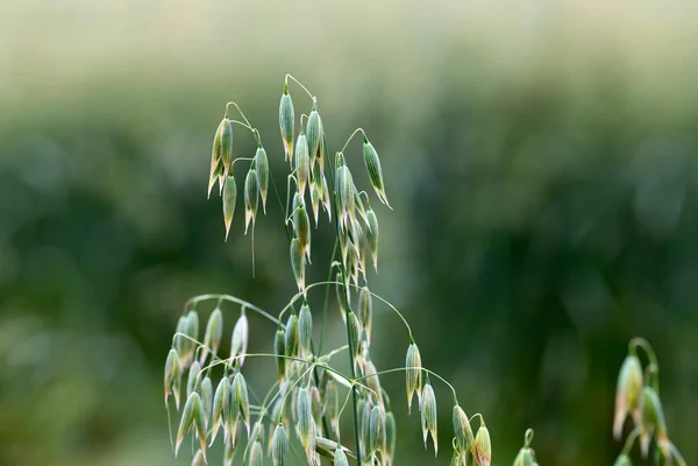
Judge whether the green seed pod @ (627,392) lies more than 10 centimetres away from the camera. yes
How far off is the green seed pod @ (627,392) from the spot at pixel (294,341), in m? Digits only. 0.117
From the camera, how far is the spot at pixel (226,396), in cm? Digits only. 35.3
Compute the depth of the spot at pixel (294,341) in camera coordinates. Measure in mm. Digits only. 372
